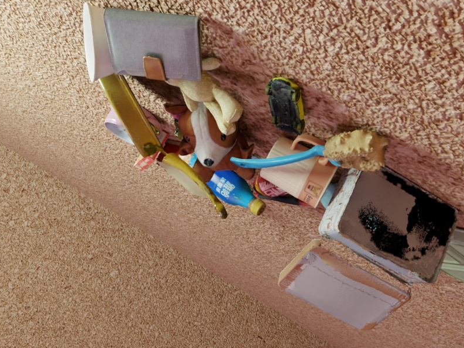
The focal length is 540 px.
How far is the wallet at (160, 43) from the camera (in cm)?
73.3
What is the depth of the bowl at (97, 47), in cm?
81.0
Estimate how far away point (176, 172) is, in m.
1.223
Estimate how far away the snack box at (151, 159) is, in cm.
125.3
